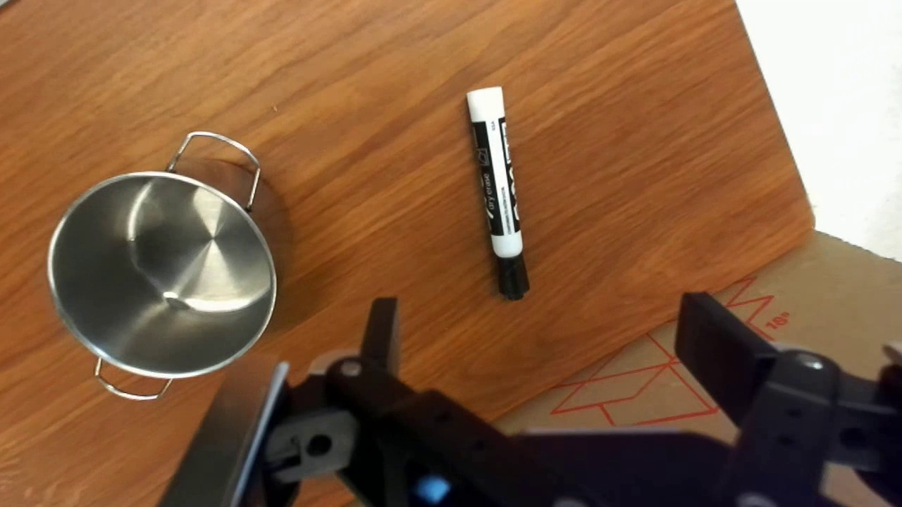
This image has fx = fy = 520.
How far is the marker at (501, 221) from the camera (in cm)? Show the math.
Actual size ≈ 12.3 cm
Edges: (483, 89), (513, 299)
Apparent size = √((513 - 483)² + (299 - 89)²) = 212 px
Distance = focal length · actual size / apparent size = 520 · 12.3 / 212 = 30.2 cm
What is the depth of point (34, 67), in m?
0.259
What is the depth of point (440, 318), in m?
0.323
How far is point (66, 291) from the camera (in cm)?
23.0
